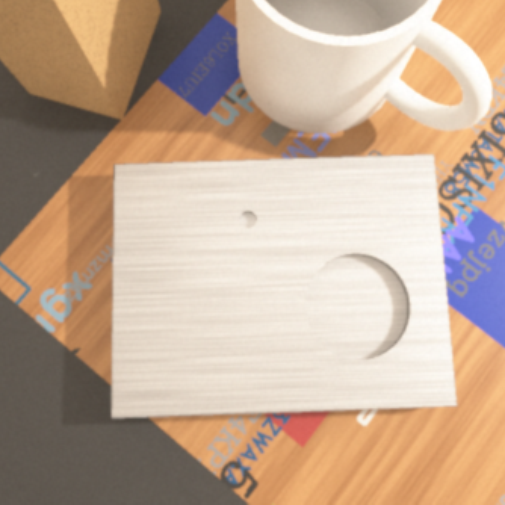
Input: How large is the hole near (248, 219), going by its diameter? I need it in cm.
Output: 0.7
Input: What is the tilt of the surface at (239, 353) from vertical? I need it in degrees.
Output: 90
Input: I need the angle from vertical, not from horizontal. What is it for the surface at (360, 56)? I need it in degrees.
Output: 0
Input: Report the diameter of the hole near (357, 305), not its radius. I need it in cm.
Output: 4.3
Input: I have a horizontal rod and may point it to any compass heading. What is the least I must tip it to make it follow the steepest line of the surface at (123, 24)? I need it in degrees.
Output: 90
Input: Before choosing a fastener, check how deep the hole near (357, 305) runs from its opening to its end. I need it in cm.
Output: 0.6
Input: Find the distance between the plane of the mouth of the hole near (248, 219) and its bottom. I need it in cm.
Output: 0.3
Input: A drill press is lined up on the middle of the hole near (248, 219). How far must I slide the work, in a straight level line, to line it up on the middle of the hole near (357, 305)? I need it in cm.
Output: 5.7
